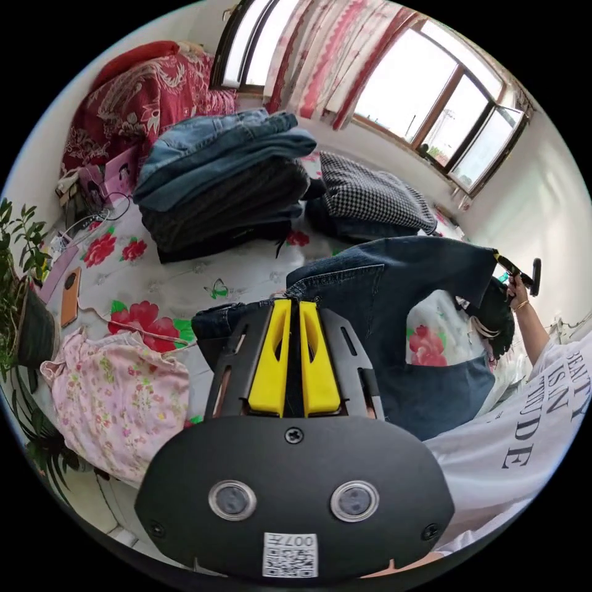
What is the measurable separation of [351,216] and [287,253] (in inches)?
9.42

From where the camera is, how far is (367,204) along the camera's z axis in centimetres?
45.1

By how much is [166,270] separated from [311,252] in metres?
0.44

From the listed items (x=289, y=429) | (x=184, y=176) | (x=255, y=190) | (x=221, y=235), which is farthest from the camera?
(x=221, y=235)

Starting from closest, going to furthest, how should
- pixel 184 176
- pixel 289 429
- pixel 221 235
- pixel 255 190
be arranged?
pixel 289 429
pixel 184 176
pixel 255 190
pixel 221 235

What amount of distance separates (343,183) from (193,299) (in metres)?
0.54

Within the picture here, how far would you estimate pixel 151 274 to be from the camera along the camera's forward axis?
373 mm

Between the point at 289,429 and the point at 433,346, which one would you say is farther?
the point at 433,346

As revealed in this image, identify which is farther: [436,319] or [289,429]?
[436,319]

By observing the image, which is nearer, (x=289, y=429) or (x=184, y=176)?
(x=289, y=429)

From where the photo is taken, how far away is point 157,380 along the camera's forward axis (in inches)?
8.73

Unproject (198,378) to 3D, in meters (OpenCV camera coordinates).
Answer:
(-0.206, 0.162, 0.303)

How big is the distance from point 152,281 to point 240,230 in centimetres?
28.7

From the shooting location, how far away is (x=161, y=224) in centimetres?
27.5

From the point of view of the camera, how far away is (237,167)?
0.25 meters

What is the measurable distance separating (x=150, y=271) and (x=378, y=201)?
2.281 feet

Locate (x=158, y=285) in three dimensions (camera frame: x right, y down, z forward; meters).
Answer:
(-0.366, -0.040, 0.366)

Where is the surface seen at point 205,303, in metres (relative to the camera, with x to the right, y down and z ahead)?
(-0.223, 0.006, 0.385)

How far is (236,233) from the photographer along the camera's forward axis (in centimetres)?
46.3

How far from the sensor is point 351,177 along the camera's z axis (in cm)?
44.7

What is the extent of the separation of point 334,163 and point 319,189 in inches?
6.66

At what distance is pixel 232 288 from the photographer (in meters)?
0.42

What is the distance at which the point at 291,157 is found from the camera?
0.27m
